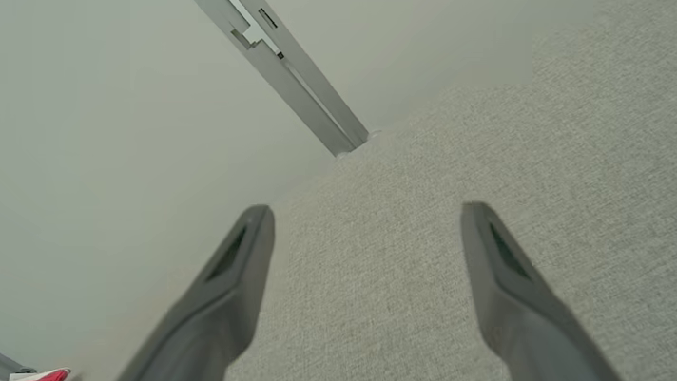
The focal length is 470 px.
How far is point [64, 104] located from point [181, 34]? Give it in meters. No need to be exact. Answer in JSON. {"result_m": 0.24}
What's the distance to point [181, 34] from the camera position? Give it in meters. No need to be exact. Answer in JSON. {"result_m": 0.70}
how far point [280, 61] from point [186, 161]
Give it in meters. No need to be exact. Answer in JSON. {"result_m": 0.25}
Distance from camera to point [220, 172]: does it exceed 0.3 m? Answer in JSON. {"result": true}
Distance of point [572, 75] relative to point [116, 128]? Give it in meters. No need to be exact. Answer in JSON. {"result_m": 0.71}
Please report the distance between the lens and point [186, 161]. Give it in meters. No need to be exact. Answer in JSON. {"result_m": 0.83}
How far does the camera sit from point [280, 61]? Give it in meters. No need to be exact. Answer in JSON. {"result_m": 0.73}
